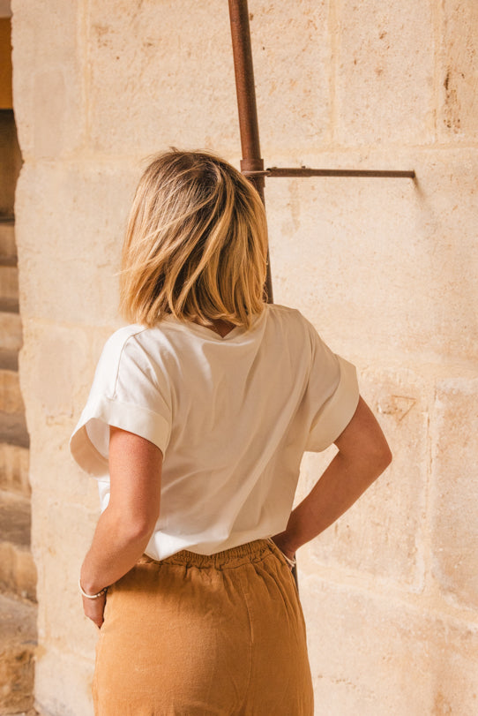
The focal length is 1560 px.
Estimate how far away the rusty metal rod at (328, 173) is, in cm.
306.0
